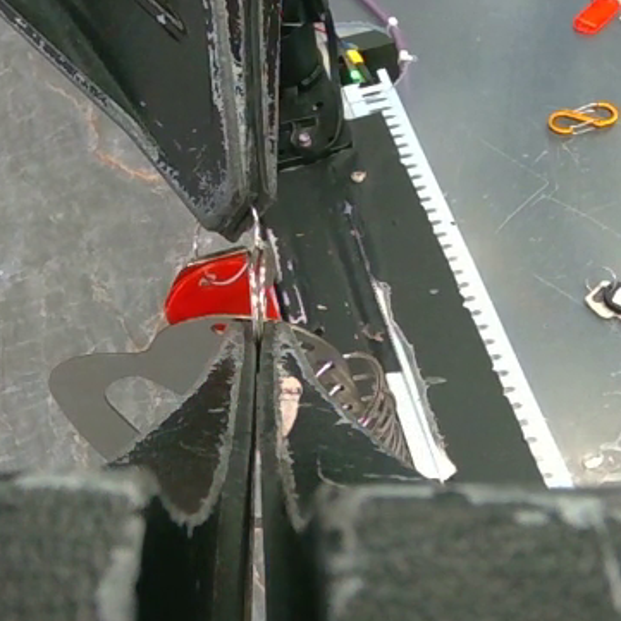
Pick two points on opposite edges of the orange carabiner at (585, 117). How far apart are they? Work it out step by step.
Real size ≈ 5.3 cm
Edge pixels: (549, 126), (618, 110)
Size in pixels = √((618 − 549)² + (126 − 110)²) = 71 px
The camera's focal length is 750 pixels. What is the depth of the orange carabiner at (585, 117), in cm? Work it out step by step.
Distance from the camera = focal length × real size ÷ size in pixels = 750 × 5.3 ÷ 71 = 56.0 cm
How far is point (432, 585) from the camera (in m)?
0.03
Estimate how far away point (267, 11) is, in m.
0.14
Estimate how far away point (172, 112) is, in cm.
14.5
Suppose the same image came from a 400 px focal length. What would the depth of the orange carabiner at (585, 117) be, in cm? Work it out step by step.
Distance from the camera = focal length × real size ÷ size in pixels = 400 × 5.3 ÷ 71 = 29.9 cm
